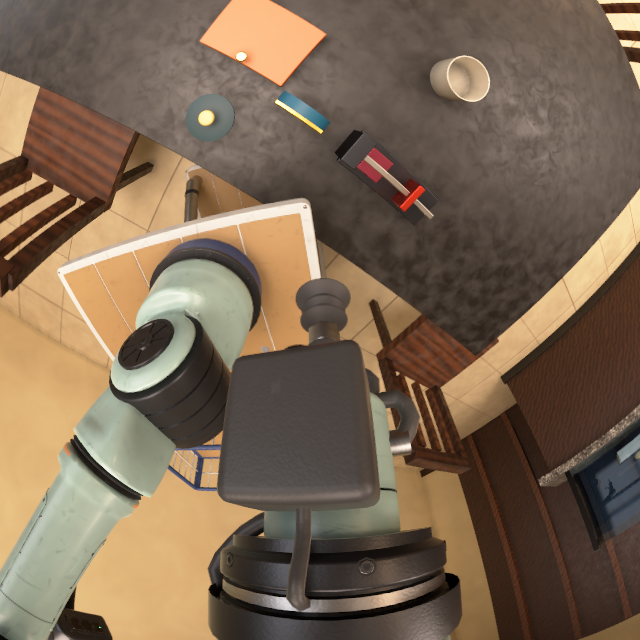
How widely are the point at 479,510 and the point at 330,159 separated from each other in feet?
11.250

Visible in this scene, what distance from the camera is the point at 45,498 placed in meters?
0.149

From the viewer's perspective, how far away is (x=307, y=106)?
0.344m

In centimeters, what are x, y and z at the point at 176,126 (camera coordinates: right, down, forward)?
(-27.6, -37.2, 44.7)

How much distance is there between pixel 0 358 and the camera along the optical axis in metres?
1.252

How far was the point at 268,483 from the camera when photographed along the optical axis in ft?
0.162

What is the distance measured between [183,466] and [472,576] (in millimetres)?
3251

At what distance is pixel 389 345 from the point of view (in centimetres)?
134.9

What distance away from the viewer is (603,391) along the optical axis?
147.1 cm

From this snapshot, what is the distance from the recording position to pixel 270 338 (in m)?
0.523

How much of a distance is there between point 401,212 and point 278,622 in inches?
25.43

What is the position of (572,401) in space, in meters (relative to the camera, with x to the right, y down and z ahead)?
(1.940, 0.626, 1.670)

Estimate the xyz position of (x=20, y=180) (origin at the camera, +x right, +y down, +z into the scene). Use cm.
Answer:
(-99.5, -46.3, 55.6)

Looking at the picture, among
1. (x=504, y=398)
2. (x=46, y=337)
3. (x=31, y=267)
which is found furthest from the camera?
(x=504, y=398)

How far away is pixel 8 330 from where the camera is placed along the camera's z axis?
1399 mm

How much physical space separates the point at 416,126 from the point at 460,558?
12.951 feet

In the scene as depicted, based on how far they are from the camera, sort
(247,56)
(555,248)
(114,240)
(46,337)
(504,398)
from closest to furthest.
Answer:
(247,56) < (555,248) < (114,240) < (46,337) < (504,398)

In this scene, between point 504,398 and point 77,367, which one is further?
point 504,398

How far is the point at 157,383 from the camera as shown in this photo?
235 mm

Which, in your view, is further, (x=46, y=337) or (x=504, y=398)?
(x=504, y=398)

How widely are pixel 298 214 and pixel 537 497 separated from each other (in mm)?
3136

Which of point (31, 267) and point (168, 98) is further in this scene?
point (31, 267)

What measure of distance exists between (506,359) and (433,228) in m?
2.105
